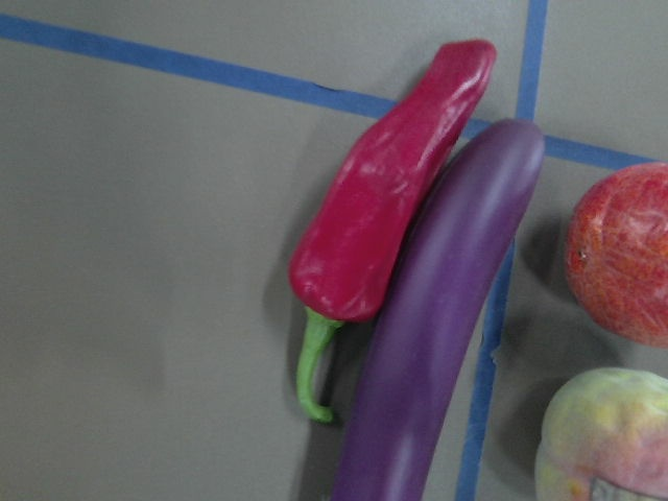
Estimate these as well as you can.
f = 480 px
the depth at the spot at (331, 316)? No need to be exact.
Around 17 cm

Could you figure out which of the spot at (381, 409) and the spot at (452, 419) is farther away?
The spot at (452, 419)

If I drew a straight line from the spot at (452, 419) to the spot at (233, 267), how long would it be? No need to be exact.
Around 12 cm

